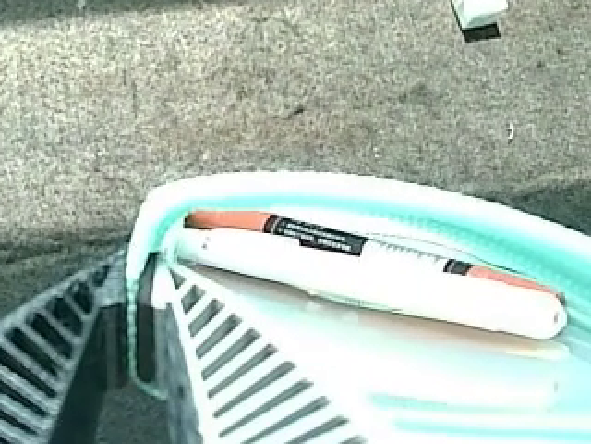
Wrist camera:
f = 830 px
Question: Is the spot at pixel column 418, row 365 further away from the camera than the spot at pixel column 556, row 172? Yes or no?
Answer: No

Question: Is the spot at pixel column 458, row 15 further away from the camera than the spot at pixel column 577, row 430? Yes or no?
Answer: Yes

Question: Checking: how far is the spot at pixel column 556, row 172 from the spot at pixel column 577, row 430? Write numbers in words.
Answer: Nineteen centimetres

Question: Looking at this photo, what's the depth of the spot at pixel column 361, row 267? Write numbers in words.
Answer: Fourteen centimetres

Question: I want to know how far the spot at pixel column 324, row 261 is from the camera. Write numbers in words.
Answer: Fourteen centimetres

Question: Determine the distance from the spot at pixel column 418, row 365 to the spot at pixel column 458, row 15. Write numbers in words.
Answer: Twenty-one centimetres

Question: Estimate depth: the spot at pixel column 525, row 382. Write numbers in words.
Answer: Fourteen centimetres

